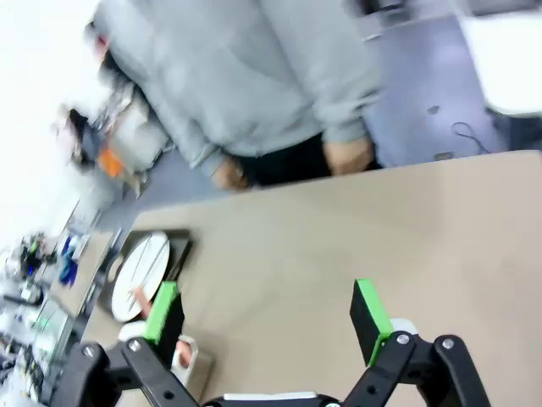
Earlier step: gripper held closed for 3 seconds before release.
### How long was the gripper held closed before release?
3 seconds

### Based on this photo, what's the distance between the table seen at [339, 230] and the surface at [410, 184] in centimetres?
13.9 cm

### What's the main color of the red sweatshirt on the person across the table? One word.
Grey

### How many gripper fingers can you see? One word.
Two

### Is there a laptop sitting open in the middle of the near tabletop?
No, that area is empty.

